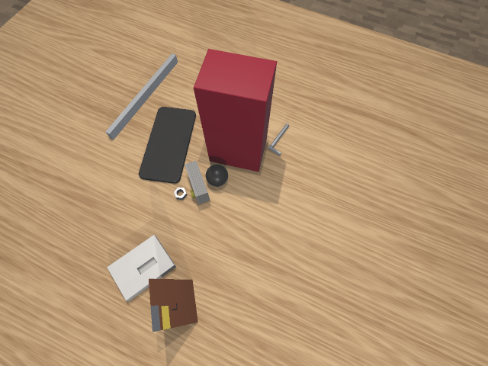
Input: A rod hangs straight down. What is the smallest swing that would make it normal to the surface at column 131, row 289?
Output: 1 degree
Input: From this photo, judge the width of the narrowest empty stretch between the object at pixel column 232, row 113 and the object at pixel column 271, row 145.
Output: 6 mm
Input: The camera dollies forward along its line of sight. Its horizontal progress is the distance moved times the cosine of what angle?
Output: 67 degrees
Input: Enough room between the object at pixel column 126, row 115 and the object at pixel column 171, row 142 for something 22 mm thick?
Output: yes
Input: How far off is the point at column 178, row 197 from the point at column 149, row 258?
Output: 112 mm
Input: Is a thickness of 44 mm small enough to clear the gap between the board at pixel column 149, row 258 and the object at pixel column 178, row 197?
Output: yes
